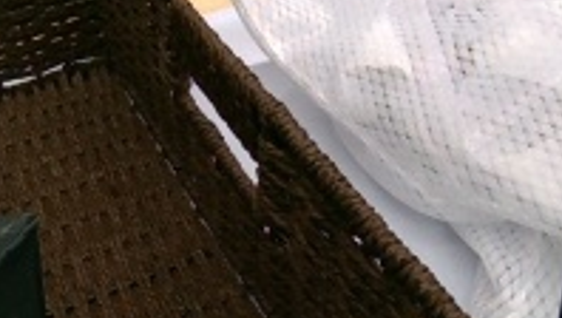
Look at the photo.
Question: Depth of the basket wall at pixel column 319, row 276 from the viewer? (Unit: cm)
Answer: 21.7

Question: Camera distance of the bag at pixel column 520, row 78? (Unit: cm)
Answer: 30.7

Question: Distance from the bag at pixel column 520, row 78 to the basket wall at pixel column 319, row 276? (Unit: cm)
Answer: 15.7

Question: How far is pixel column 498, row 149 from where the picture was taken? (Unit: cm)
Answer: 29.2

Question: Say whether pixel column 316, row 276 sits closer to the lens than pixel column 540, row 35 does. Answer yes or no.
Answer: Yes

